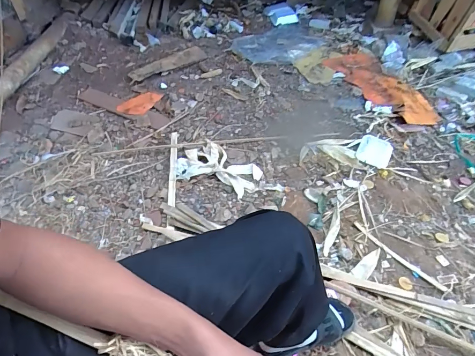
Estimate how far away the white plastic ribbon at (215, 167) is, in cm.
121.1
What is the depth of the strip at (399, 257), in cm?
97.6
